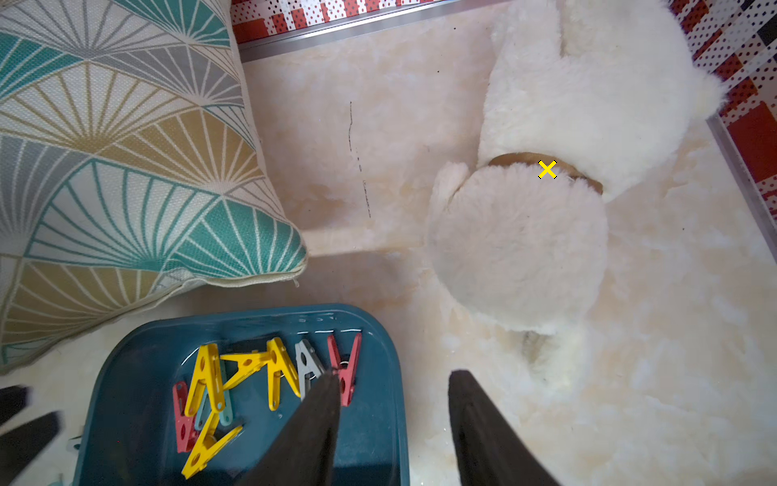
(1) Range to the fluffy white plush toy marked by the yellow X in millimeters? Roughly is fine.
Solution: 175 mm
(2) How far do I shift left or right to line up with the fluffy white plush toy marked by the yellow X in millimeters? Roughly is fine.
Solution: right by 99 mm
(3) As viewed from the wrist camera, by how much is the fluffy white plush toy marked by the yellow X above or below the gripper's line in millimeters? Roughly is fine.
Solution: up by 47 mm
